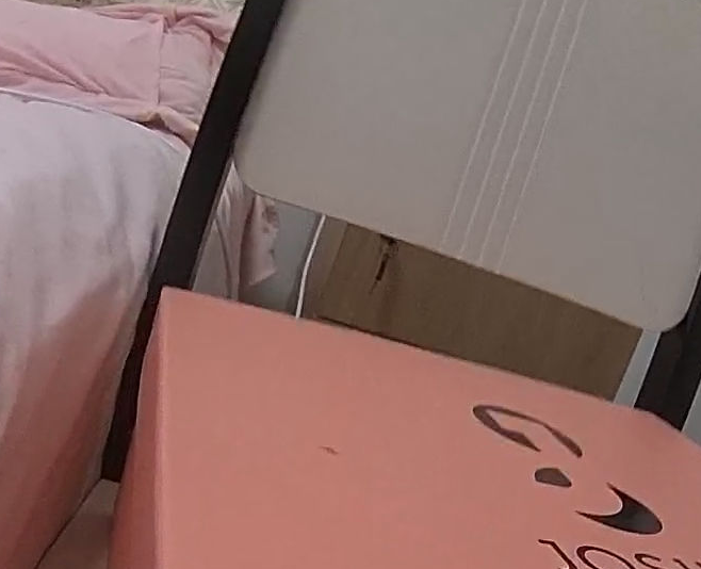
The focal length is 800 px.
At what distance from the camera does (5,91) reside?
2.432ft

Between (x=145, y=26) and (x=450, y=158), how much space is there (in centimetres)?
61.1

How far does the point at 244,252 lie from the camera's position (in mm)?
1112

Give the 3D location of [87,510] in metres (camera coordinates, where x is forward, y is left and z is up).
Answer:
(0.398, 0.141, -0.117)

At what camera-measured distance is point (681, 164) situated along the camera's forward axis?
46.8 centimetres

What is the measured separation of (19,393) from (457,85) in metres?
0.313

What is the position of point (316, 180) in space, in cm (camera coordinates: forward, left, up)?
(45.5, 1.9, 6.0)

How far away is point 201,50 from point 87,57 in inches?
6.55

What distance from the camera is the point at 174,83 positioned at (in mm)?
879

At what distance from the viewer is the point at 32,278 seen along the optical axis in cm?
27.3

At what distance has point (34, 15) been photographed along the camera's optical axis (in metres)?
0.865

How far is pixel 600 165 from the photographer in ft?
1.526

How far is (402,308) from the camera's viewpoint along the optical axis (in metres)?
0.928

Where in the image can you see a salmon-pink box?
[384, 543]
